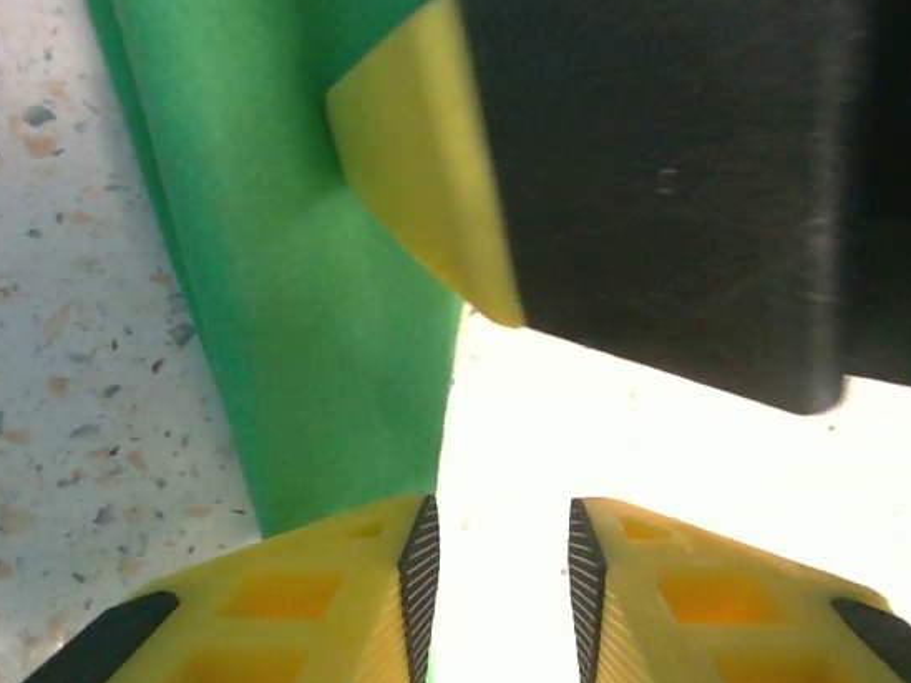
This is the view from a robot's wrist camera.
Could you work out how far sideways the hand must move to line up with the green paper at (296, 226)?
A. left 30 millimetres
B. right 30 millimetres
Answer: A
Does pointing the jaws straight at the green paper at (296, 226) require an upward or a downward shift in the gripper camera image?
A. up
B. down
Answer: A
How far is it, along the gripper's heading, from the fingertips to the green paper at (296, 226)?
A. 36 millimetres
B. 20 millimetres
Answer: B
